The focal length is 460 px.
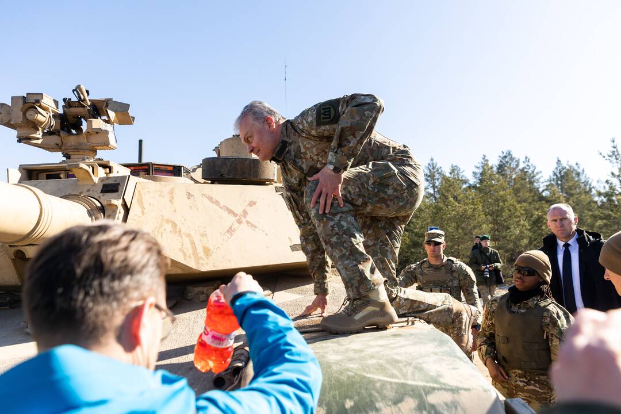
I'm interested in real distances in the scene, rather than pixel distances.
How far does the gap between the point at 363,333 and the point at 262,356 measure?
1.64m

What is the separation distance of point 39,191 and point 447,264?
195 inches

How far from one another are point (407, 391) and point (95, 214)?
4152 mm

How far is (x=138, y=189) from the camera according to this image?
5516mm

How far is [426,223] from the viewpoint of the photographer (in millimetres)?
29281

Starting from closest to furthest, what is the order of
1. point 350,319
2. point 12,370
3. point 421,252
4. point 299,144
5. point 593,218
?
point 12,370, point 350,319, point 299,144, point 421,252, point 593,218

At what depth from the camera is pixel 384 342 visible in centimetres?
253

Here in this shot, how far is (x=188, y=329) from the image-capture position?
4344mm

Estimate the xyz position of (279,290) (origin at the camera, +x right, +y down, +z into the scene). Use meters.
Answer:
(-0.37, 1.00, 5.51)

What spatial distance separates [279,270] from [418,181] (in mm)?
3185

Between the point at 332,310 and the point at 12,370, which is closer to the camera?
the point at 12,370

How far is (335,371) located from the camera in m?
2.19

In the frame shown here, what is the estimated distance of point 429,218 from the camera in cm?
2953

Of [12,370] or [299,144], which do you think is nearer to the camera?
[12,370]

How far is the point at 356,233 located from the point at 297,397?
1.84 metres

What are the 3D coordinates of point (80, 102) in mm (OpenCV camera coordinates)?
(-4166, -1899, 8367)

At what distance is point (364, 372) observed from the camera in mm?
2160

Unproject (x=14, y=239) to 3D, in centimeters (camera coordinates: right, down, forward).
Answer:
(-257, 28, 402)

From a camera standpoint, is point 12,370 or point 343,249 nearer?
point 12,370

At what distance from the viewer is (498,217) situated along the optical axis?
1186 inches

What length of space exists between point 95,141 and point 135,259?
832 centimetres

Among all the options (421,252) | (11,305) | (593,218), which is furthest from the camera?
(593,218)

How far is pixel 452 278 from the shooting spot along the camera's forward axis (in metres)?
6.29
